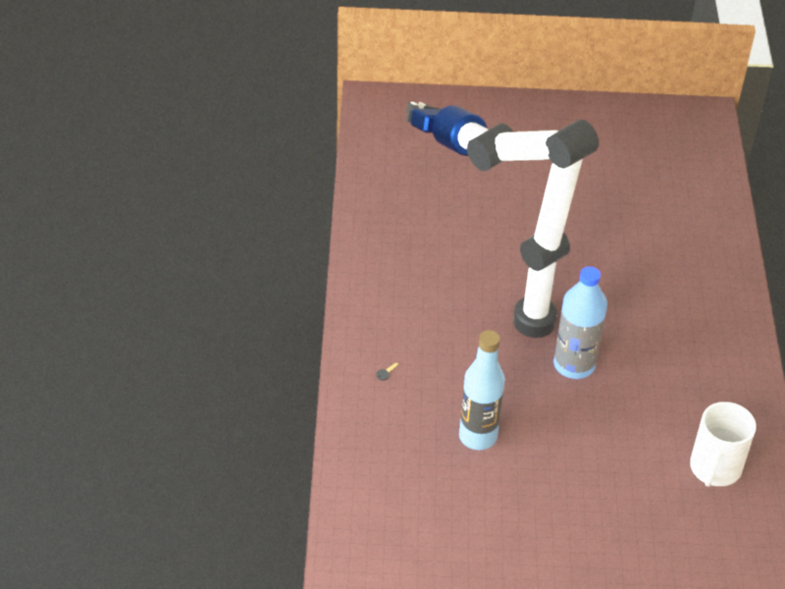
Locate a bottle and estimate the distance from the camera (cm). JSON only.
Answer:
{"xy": [581, 326], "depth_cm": 252.0}

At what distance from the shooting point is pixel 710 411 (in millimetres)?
2453

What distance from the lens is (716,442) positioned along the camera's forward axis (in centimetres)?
240.4

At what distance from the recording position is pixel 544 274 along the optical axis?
2.574m

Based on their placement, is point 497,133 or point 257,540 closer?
point 497,133

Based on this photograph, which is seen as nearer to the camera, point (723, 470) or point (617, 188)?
point (723, 470)

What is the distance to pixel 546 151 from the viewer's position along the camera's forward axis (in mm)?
2381

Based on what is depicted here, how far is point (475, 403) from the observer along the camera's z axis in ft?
7.968

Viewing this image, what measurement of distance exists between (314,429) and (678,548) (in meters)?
1.096

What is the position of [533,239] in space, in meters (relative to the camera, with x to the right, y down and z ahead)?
(0.223, -0.088, 2.539)

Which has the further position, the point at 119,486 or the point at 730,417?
the point at 119,486

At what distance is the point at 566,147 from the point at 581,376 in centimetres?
44.4

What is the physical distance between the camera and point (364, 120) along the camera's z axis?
3.029 metres

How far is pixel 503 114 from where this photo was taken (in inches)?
120.23

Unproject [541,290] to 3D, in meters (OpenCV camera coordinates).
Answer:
(0.241, -0.007, 2.601)

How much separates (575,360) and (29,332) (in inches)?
55.03

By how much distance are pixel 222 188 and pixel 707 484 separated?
171.4 centimetres

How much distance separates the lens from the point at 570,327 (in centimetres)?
253.2
